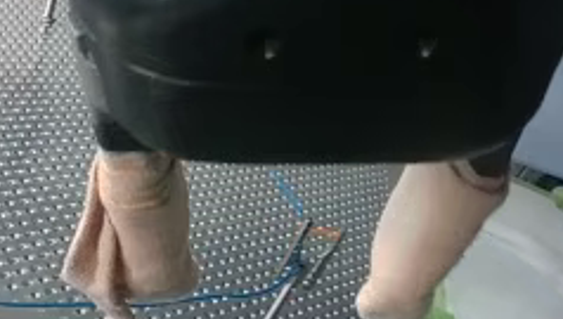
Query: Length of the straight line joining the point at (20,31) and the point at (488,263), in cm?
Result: 68cm
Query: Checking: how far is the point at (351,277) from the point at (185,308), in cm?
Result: 22cm
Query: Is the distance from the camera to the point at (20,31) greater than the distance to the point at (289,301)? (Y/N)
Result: Y
